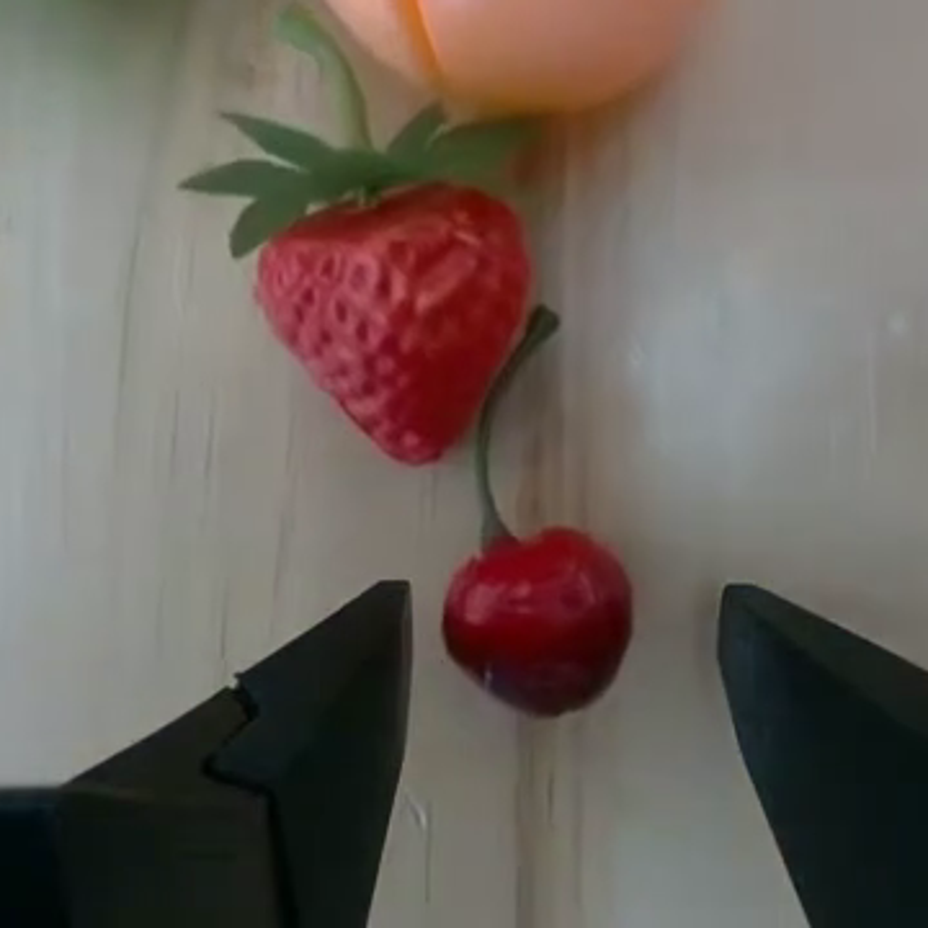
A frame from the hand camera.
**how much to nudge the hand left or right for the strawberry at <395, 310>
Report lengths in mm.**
20 millimeters to the left

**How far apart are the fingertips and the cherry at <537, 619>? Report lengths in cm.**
1.3 centimeters

